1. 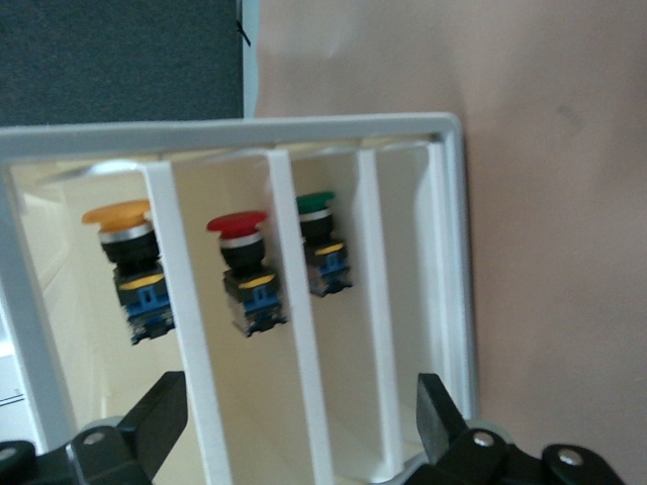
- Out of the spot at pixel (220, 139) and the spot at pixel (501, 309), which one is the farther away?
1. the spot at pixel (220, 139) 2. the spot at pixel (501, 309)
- 2.
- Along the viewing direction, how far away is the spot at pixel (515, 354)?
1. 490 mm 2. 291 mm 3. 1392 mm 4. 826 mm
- 2.
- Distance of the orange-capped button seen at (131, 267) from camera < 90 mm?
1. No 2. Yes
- 1.
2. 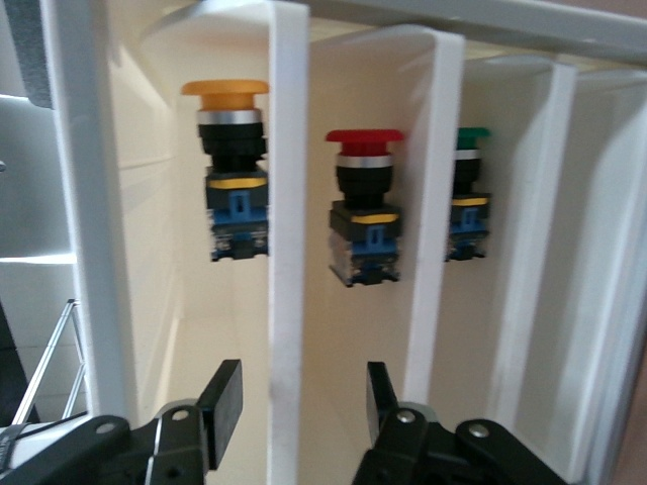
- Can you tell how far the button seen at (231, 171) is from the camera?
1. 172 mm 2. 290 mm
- 1.
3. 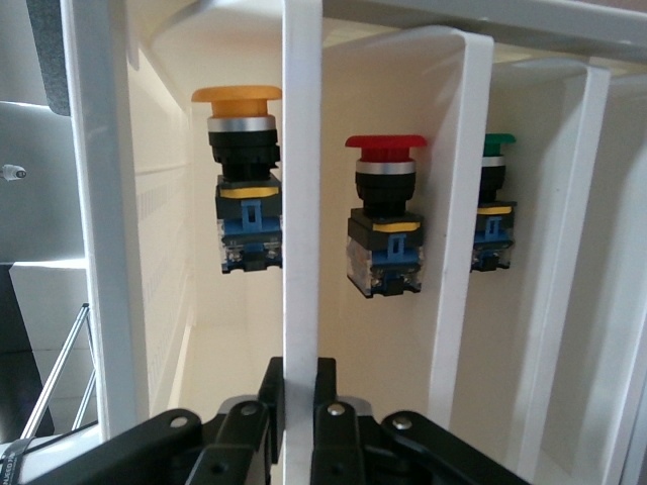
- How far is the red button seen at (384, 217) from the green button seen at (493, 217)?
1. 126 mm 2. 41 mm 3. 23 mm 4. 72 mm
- 4.
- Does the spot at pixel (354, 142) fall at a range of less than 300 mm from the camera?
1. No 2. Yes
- 2.
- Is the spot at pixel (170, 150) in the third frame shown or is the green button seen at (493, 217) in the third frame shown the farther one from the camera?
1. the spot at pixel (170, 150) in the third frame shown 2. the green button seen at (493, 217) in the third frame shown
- 1.
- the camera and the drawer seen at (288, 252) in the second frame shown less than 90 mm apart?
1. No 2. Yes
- 1.
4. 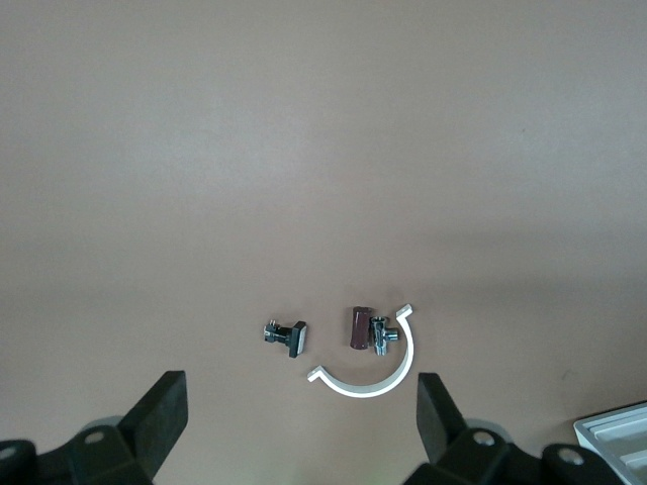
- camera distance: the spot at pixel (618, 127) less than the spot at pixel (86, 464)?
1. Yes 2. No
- 2.
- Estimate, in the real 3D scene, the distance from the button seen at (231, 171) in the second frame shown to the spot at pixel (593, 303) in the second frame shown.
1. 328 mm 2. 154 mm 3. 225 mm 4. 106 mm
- 3.
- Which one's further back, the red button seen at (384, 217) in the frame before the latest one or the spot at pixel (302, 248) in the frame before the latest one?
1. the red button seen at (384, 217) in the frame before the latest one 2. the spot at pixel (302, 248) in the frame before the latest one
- 1.
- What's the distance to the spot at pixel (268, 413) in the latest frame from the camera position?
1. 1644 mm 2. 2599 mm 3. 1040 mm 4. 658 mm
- 4.
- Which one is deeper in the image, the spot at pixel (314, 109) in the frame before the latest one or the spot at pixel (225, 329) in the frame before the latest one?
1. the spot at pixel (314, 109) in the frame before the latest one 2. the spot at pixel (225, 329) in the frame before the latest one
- 2.
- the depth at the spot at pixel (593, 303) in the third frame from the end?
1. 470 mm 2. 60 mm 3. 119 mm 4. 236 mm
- 4.
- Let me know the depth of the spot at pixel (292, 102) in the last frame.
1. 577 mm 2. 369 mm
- 1.
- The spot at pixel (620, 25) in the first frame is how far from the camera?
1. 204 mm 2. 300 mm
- 1.
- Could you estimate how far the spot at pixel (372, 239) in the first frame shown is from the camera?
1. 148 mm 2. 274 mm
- 2.
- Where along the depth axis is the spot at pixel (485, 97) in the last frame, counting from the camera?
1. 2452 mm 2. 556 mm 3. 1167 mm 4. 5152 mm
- 2.
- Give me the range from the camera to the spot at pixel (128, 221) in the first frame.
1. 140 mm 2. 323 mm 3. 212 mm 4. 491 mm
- 3.
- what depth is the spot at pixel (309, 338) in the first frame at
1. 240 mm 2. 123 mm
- 1.
